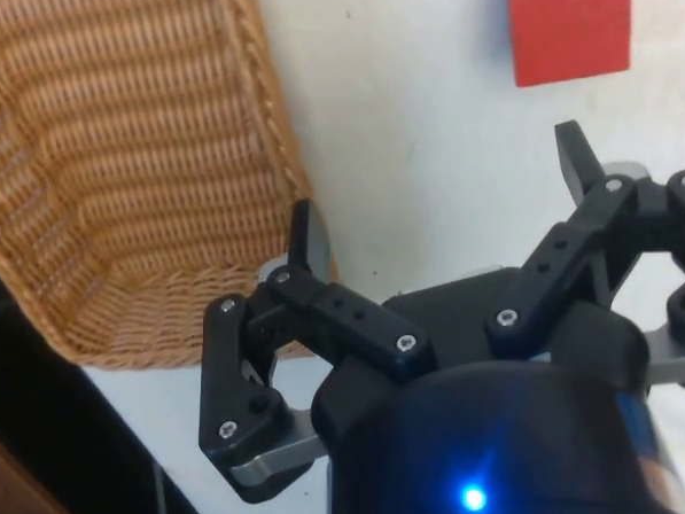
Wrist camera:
1. How far away from the viewer does the cube located at <570, 33> sit?
Depth: 29.8 cm.
2. Tell me which of point <403, 264> and point <598, 139> is more distant from the lens.
Point <403, 264> sits farther back.
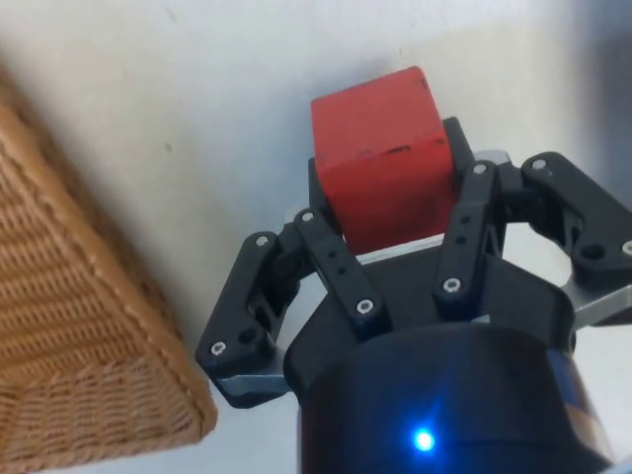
3. How far away from the viewer does point <288, 421> sit?
Depth: 50.0 cm.
4. Tell me which of point <25, 155> and point <565, 143> is more distant from the lens.
Point <565, 143> sits farther back.
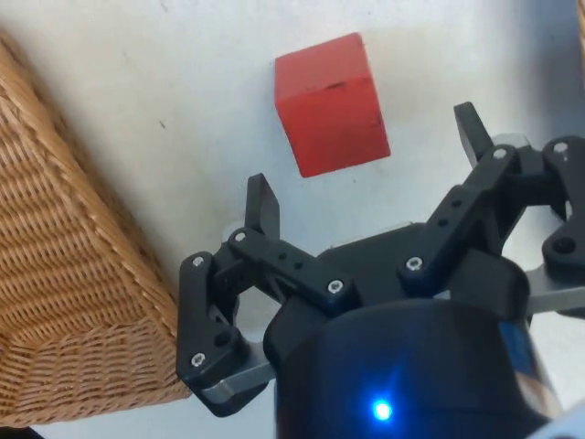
5. How far away from the viewer does point <63, 331> sit?
Depth: 43.9 cm.
6. Tell me which of point <313, 227> and the red cube located at <331, 102> is more distant from the lens.
Point <313, 227> sits farther back.
